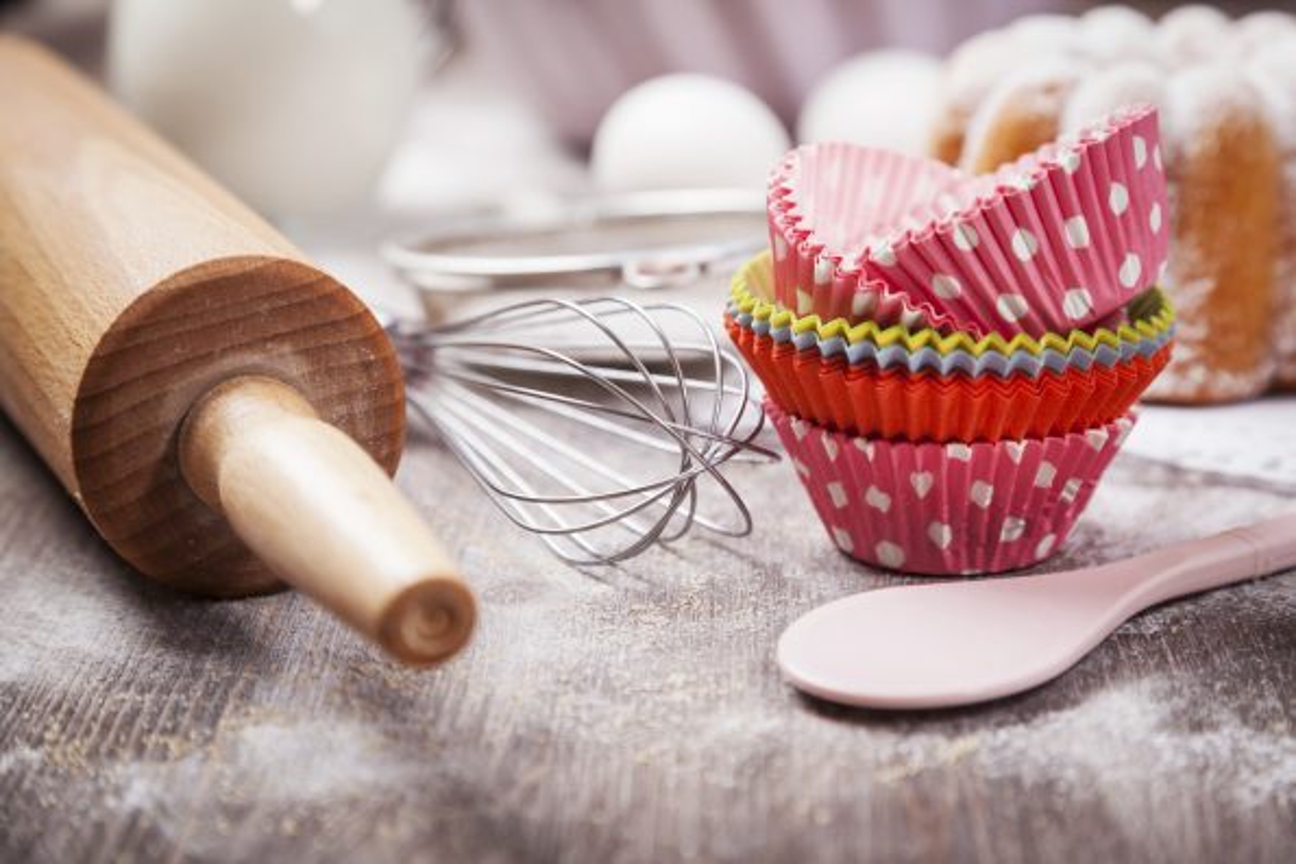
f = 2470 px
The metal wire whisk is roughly 51 mm across.
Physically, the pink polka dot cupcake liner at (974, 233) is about 64 mm in length.
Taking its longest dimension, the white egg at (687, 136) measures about 48 mm.
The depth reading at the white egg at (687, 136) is 621 mm.
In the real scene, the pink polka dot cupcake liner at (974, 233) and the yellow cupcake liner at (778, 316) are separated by 36 mm, point to point.
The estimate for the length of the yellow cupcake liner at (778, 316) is 72 mm.
